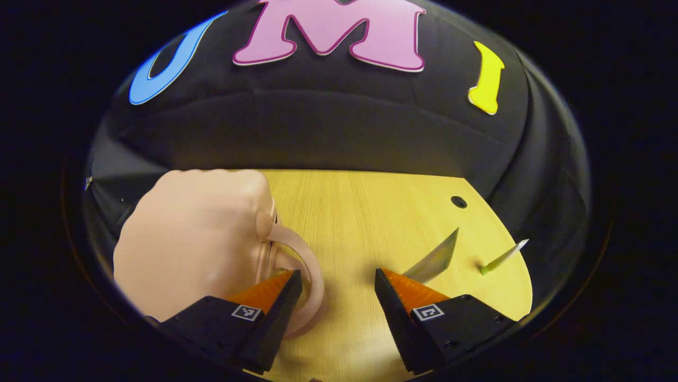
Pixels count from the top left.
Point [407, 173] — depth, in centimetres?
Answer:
42.6 centimetres
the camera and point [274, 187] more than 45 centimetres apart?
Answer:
No
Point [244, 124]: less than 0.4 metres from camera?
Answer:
Yes
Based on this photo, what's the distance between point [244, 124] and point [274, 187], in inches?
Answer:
6.5 inches
